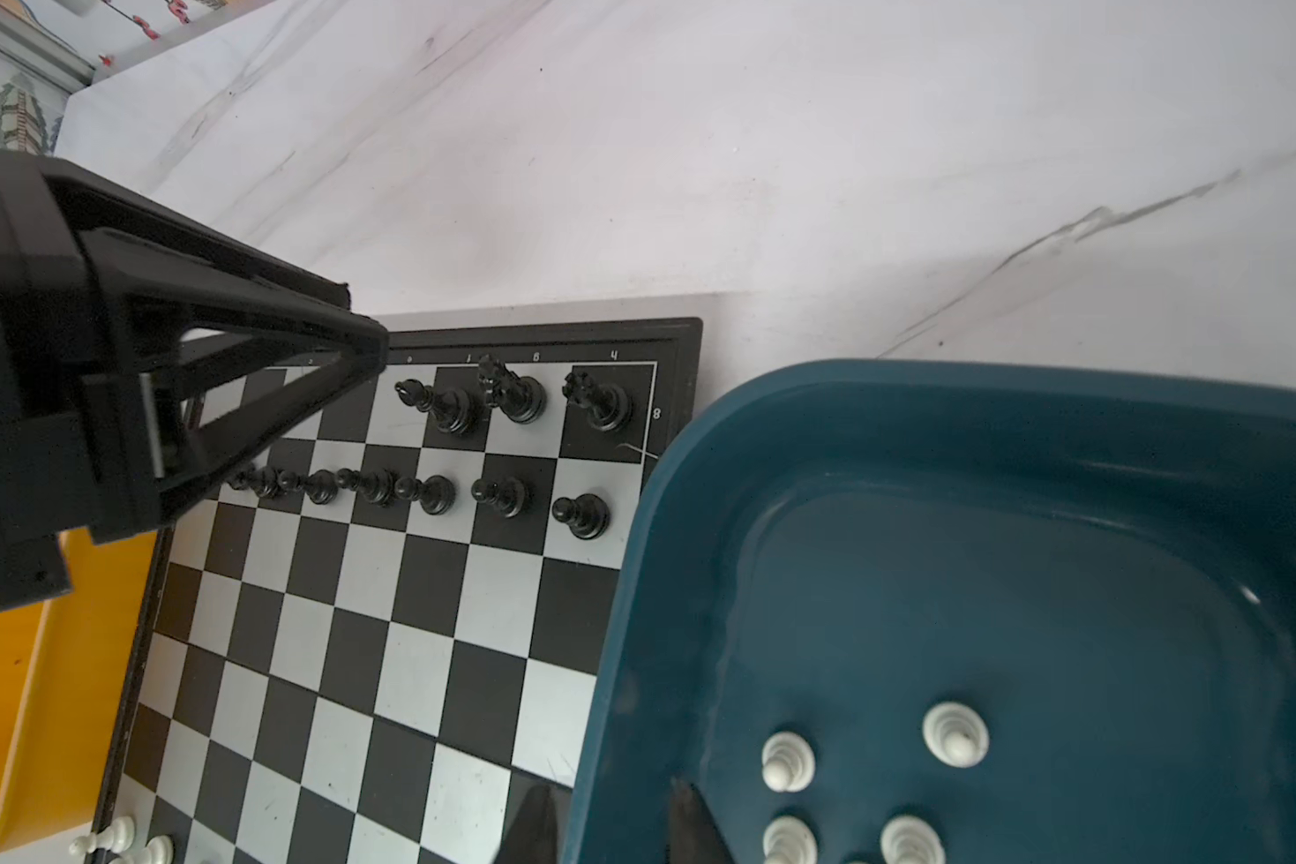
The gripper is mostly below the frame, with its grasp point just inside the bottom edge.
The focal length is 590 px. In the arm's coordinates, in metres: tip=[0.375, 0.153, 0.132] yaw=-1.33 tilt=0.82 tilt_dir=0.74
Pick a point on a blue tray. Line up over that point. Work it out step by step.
Blue tray: at (1171, 567)
Spot straight below the gripper: (756, 719)
Gap right in the image ≈ 0.111 m
Gap up in the image ≈ 0.041 m
Image right, in the arm's axes = (cos(yaw), sin(yaw)) = (cos(-1.33), sin(-1.33)) = (0.238, -0.971)
Image up, in the arm's axes = (-sin(yaw), cos(yaw)) = (0.971, 0.238)
Move = gap right × image right + gap up × image up = 0.111 × (0.238, -0.971) + 0.041 × (0.971, 0.238) = (0.066, -0.098) m
Target = tip + move = (0.375, 0.153) + (0.066, -0.098) = (0.441, 0.055) m
Length of the move = √(0.066² + (-0.098)²) = 0.118 m
Lined up already (within 0.02 m)? 0.118 ≥ 0.02, so no
